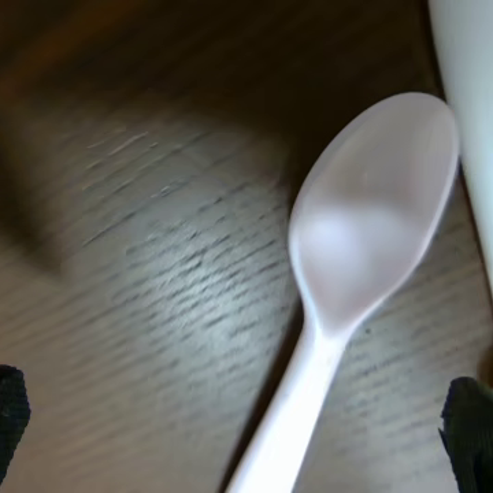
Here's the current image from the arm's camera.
- the white spoon located at (x=374, y=193) alignment move from the tool axis: right: 3 centimeters, then up: 4 centimeters
- the white spoon located at (x=374, y=193) forward distance from tips along the tool axis: 3 centimeters
